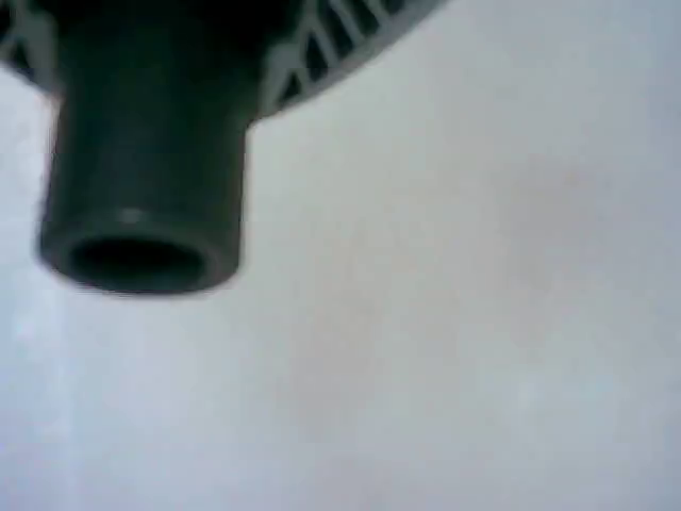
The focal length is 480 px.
How far is point column 483, row 473 from me, looking through this camera? A rough figure will do.
=> Around 0.21 metres.
How far is point column 470, row 353 from me, looking through this camera? A rough figure will do.
=> Around 0.21 metres.
How far is point column 561, row 447 from me, looking through this camera? A rough figure will do.
=> Around 0.20 metres.
How far is point column 519, row 432 from me, looking through this camera? A rough figure will do.
=> Around 0.21 metres.
How far is point column 548, row 454 from me, looking through this camera? A rough figure will do.
=> Around 0.20 metres.
How far is point column 413, row 496 from me, looking through this camera? A rough figure will do.
=> Around 0.21 metres.
